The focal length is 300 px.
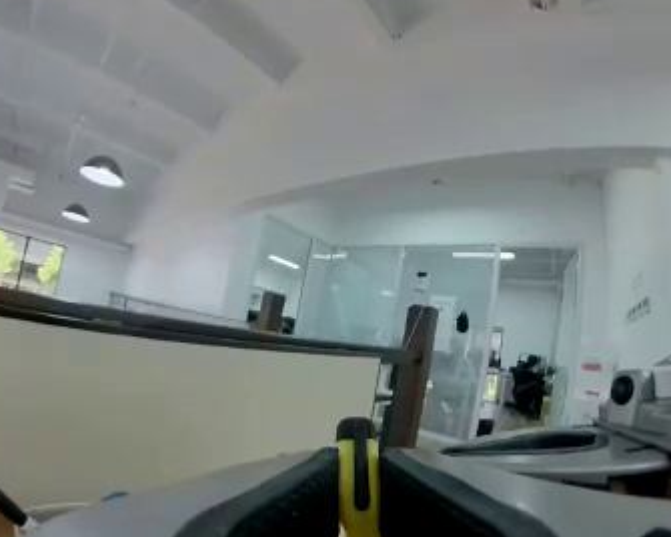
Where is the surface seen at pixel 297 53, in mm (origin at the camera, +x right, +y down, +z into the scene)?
(-436, -2349, 2967)

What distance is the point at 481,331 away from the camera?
3.10m

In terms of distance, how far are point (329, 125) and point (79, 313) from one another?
2.51 metres

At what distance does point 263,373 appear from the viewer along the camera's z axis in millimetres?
660

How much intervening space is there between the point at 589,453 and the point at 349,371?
870 millimetres

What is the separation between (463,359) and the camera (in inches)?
123.36

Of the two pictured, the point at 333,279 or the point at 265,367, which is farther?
the point at 333,279

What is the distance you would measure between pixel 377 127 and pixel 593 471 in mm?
2388

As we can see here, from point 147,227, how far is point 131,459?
529.7 cm

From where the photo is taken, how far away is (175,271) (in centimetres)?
408.3

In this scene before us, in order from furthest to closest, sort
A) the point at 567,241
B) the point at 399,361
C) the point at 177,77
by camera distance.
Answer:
the point at 177,77 > the point at 567,241 > the point at 399,361

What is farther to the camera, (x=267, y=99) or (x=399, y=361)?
(x=267, y=99)

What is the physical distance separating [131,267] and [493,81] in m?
6.10

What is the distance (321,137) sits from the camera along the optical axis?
2556mm

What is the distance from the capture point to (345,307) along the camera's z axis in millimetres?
4221

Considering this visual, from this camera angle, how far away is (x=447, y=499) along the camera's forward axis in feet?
0.20

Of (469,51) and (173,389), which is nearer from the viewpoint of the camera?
(173,389)

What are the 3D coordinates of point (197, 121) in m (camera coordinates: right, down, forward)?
(-1.890, -2.033, 3.820)

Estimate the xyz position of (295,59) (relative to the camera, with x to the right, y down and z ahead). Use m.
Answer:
(-0.475, -2.380, 3.114)

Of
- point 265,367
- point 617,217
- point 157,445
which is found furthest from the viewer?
point 617,217

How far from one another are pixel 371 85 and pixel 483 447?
275.3cm

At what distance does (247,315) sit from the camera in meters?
3.51

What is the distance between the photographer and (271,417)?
2.169 ft
